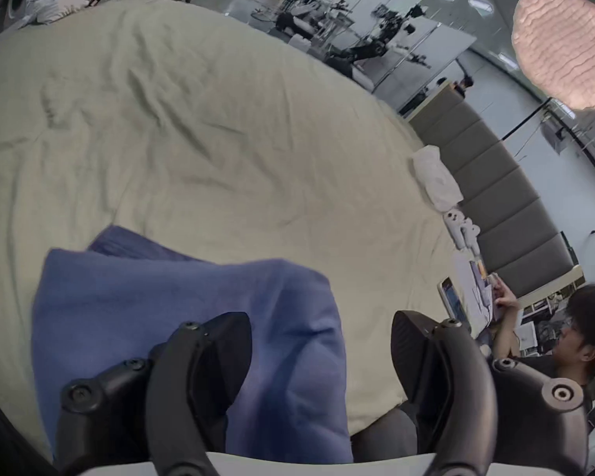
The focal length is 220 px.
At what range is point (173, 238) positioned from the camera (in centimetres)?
17.5

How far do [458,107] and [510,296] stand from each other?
0.944 m

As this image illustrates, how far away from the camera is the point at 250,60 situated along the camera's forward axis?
0.406 meters

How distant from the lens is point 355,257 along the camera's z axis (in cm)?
29.1

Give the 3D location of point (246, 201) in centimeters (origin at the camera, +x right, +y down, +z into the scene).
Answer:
(-5.6, -3.9, 23.6)

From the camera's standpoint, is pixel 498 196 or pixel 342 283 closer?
pixel 342 283

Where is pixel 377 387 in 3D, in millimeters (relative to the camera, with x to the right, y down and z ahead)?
(85, 175, 209)

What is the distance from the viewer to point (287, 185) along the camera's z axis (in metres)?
0.282

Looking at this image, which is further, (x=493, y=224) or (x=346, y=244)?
(x=493, y=224)

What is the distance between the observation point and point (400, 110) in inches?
93.54

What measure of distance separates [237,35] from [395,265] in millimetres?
747

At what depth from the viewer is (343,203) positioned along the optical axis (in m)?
0.333

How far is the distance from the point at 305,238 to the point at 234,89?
28.7 cm

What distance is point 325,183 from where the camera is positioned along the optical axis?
0.330 meters

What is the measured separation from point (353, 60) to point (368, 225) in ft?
8.913

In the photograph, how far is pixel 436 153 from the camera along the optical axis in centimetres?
62.5

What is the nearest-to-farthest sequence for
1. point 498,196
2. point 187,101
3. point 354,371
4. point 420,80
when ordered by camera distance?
point 354,371 < point 187,101 < point 498,196 < point 420,80

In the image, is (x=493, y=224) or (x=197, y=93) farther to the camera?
(x=493, y=224)

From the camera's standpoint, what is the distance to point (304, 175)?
0.311 metres

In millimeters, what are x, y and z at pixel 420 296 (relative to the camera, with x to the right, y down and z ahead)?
(207, 105, 335)

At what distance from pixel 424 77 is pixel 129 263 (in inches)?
127.35

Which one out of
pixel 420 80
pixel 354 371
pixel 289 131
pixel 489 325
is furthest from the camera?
pixel 420 80

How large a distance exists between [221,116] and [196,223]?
17.6cm
